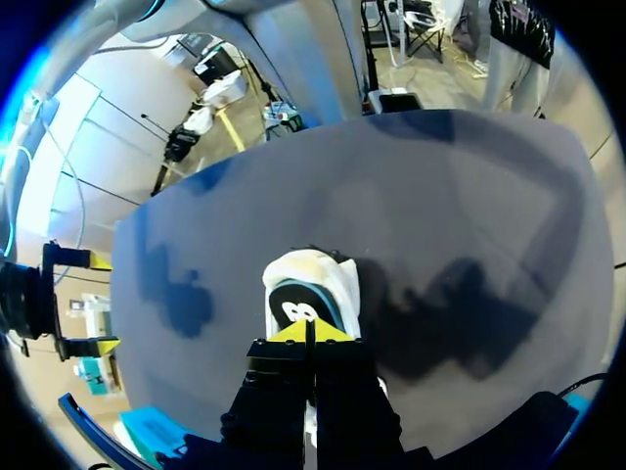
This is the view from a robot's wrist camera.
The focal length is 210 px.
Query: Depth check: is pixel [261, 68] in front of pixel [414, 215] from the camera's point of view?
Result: no
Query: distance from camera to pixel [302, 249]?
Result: about 0.289 meters
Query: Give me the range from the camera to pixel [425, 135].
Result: about 0.264 meters
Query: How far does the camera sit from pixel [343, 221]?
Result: about 0.279 meters
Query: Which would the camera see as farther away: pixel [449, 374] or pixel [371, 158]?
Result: pixel [371, 158]
